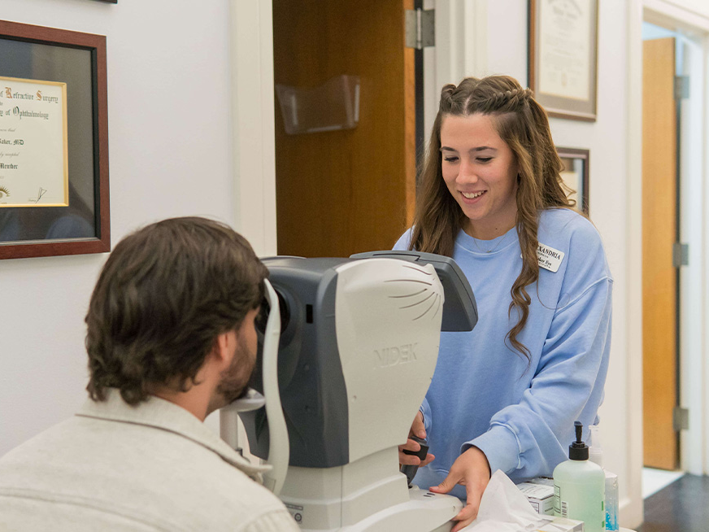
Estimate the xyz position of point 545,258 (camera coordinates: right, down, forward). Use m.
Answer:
(0.34, -0.01, 1.37)

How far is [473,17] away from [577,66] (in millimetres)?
662

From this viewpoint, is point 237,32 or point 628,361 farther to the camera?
point 628,361

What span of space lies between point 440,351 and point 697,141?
118 inches

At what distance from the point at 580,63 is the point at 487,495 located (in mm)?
2168

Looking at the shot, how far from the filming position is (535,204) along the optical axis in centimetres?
142

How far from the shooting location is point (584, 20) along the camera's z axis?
9.30 ft

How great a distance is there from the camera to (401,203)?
2.33 metres

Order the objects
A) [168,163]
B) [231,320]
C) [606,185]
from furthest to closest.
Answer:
[606,185] → [168,163] → [231,320]

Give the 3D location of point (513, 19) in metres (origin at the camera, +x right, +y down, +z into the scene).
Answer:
(0.53, -0.81, 2.56)

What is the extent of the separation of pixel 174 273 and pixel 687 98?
3.72 metres

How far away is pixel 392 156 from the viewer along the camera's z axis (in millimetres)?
2338

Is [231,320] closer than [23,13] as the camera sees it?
Yes

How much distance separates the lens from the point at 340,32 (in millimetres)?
2476

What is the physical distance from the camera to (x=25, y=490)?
0.71m

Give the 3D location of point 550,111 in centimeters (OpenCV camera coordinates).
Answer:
(68, -54, 269)

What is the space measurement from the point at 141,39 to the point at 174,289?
942 millimetres

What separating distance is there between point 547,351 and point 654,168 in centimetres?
295

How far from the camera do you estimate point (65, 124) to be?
140 centimetres

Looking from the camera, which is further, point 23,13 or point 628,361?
point 628,361

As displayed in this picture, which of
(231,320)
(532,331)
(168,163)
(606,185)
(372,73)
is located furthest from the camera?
(606,185)

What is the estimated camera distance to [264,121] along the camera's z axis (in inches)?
68.9

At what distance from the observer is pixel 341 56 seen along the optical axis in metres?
2.48
